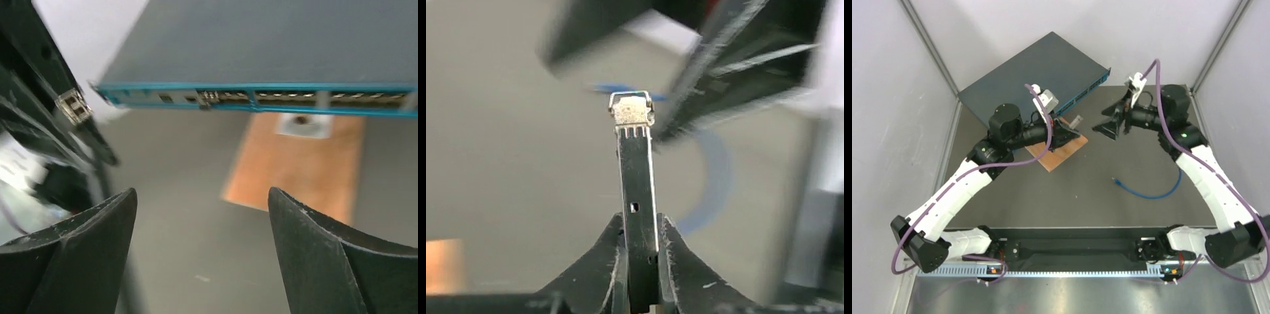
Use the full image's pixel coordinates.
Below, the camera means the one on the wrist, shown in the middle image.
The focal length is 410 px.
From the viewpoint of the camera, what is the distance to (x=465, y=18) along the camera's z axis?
27.51 inches

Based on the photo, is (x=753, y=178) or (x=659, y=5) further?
(x=753, y=178)

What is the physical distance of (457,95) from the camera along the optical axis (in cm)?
60.0

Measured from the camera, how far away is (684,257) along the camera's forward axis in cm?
10.1

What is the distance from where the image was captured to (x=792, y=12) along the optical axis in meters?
0.165

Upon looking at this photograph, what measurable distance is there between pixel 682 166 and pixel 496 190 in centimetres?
27.0

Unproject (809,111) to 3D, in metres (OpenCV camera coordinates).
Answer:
(0.334, -0.087, 0.782)

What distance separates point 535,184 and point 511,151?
59mm

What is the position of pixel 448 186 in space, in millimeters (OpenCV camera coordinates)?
(-234, 37, 516)

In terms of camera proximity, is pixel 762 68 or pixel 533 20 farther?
pixel 533 20

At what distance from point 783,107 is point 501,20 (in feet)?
1.744

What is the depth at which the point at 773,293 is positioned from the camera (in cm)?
54.0

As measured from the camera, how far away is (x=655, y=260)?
0.106 m

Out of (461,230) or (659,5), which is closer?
(659,5)

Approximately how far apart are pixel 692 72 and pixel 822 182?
59.9 cm

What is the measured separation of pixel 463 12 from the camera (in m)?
0.707

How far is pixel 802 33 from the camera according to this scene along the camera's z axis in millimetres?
167
